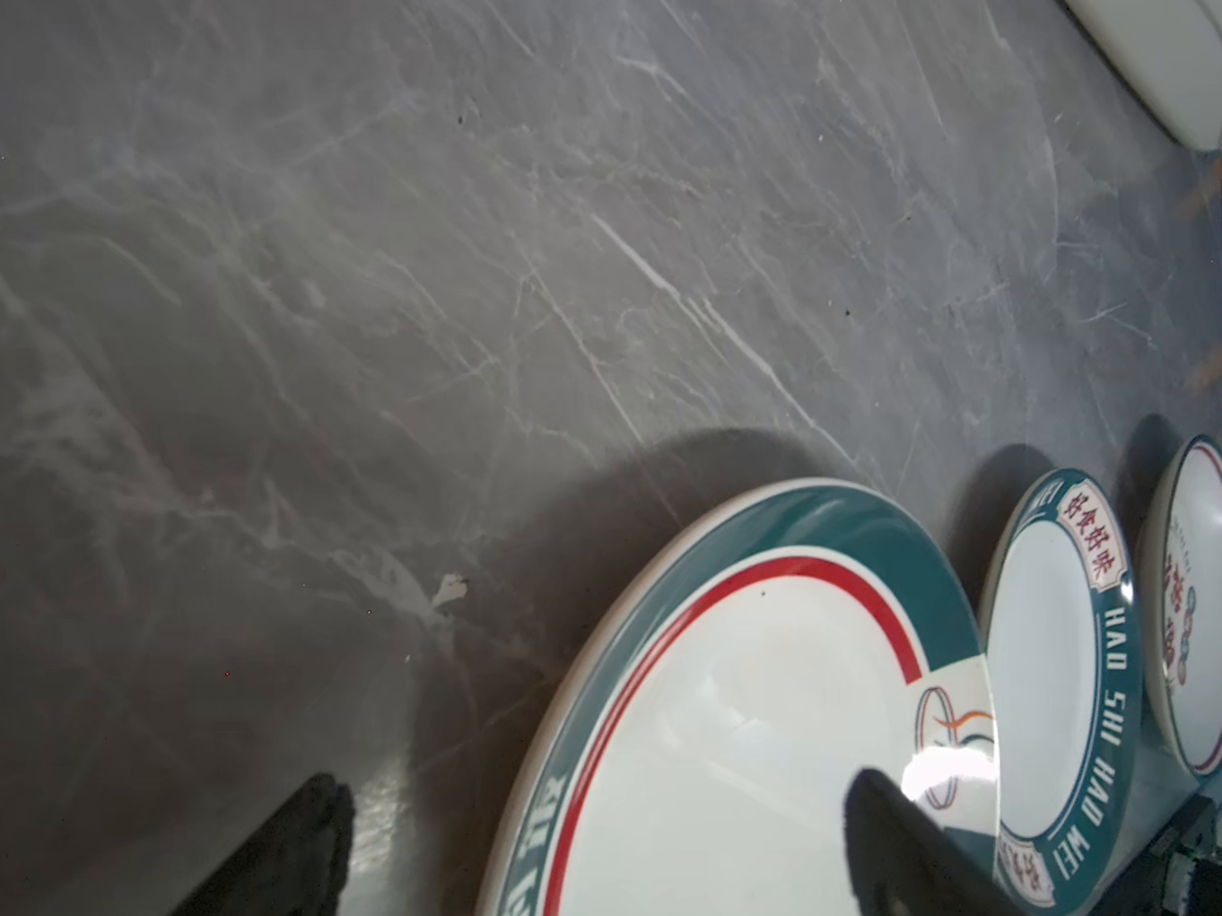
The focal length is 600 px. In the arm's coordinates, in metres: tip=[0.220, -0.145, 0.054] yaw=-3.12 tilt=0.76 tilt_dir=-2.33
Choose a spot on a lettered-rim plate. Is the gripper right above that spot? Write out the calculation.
Lettered-rim plate: at (861, 538)
Going straight down, the gripper lands at: (532, 767)
Offset right in the picture ≈ 0.115 m
Offset up in the picture ≈ 0.035 m
Picture right, in the arm's axes = (cos(yaw), sin(yaw)) = (cos(-3.12), sin(-3.12)) = (-1.000, -0.022)
Picture up, in the arm's axes = (-sin(yaw), cos(yaw)) = (0.022, -1.000)
Move = offset right * picture right + offset up * picture up = 0.115 * (-1.000, -0.022) + 0.035 * (0.022, -1.000) = (-0.114, -0.038) m
Goal = tip + move = (0.220, -0.145) + (-0.114, -0.038) = (0.106, -0.183) m
Distance to move = sqrt((-0.114)^2 + (-0.038)^2) = 0.120 m
Lined up (within 0.02 m)? 0.120 >= 0.02, so no
